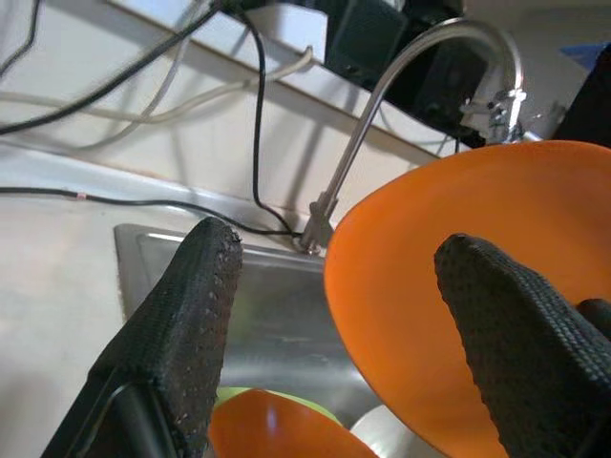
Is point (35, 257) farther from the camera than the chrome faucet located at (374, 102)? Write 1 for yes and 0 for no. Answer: 0
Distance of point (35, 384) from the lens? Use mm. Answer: 197 millimeters
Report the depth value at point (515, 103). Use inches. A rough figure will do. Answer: 13 inches
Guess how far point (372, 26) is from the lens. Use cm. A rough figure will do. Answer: 57 centimeters
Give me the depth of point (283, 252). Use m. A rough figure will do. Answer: 0.50 meters
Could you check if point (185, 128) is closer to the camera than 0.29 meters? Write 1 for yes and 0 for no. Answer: 0
